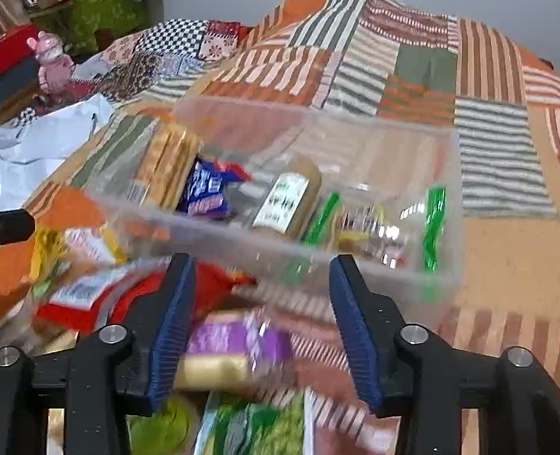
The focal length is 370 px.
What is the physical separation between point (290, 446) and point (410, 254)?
0.129 metres

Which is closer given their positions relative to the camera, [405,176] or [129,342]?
[129,342]

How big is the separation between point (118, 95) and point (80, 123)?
0.205m

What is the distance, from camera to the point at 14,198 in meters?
0.585

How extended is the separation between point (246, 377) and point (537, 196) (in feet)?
1.146

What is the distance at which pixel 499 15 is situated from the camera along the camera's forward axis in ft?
3.636

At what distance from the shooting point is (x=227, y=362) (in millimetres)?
175

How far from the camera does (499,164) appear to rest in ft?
1.282

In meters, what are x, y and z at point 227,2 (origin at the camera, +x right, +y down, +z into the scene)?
(-0.237, -1.028, 1.453)

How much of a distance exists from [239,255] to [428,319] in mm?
122

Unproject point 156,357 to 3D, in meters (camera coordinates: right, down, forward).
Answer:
(-0.026, 0.029, 0.074)

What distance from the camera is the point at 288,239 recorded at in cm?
26.1

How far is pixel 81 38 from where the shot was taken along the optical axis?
1.257 metres

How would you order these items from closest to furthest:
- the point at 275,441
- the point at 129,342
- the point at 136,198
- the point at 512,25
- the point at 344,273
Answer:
the point at 129,342 → the point at 344,273 → the point at 275,441 → the point at 136,198 → the point at 512,25

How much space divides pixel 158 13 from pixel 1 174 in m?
1.388

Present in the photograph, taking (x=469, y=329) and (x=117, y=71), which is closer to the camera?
(x=469, y=329)

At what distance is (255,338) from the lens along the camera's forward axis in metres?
0.186

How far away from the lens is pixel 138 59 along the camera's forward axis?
0.962 metres

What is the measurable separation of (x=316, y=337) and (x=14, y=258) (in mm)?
293

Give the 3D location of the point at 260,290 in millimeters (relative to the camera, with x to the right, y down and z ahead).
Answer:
(-13, 44, 255)

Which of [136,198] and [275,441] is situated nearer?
[275,441]

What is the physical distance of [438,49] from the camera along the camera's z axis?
0.550 m

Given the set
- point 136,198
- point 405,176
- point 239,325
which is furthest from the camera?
point 405,176
